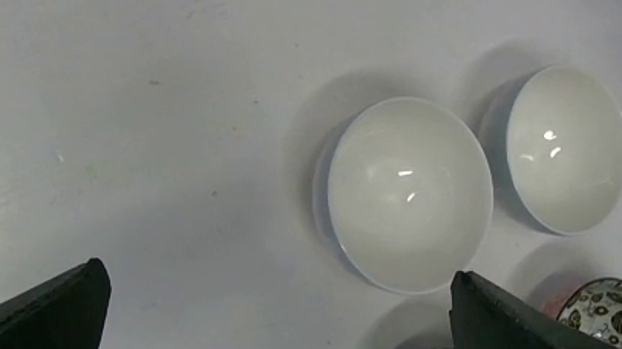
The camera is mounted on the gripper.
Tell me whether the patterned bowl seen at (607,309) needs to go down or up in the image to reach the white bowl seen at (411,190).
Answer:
Up.
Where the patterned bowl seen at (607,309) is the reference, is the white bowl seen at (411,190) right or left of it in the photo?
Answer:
Left.
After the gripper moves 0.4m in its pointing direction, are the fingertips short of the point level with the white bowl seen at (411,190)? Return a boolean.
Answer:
False
